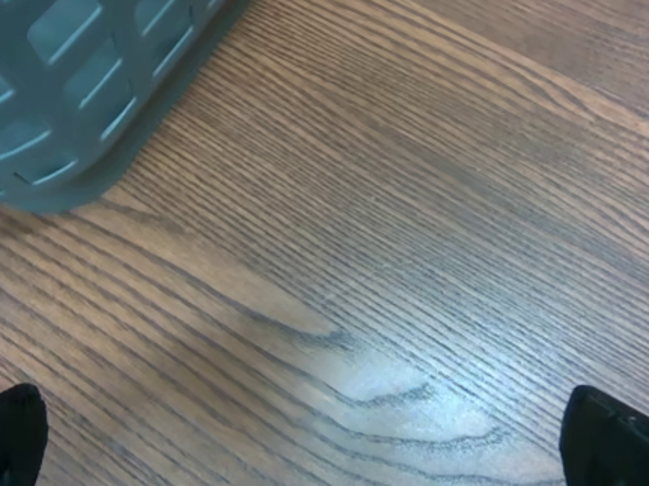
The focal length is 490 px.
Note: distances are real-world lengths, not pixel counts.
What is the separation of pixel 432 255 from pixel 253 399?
0.09 metres

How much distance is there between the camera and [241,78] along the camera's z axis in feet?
0.75

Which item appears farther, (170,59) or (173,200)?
(173,200)

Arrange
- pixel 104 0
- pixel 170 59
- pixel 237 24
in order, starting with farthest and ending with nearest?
1. pixel 237 24
2. pixel 170 59
3. pixel 104 0

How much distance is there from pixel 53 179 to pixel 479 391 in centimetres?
17.2

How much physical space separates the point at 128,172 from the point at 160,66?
58 mm

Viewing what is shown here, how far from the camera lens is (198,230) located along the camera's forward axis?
0.20 m

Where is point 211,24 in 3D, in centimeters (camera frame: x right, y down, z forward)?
(-5.1, -9.8, 21.6)

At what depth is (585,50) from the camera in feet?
0.80

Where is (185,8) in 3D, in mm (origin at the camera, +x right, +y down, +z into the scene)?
(-48, -81, 165)

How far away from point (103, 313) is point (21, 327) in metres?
0.03

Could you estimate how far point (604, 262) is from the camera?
210 mm

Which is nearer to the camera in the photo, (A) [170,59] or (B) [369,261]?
(A) [170,59]

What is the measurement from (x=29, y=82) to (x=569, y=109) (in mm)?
222

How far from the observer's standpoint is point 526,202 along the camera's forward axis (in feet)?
0.71

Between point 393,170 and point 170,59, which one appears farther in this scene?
point 393,170

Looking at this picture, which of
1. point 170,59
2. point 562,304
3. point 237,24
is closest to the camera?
point 170,59

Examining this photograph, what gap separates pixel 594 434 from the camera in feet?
0.27

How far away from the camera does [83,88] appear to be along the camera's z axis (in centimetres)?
14.2

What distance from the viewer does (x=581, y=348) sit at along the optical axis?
0.650 ft

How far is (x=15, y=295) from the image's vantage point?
0.629 feet

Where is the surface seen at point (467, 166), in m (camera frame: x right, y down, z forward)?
(0.063, -0.034, 0.221)

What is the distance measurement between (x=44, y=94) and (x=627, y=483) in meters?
0.15
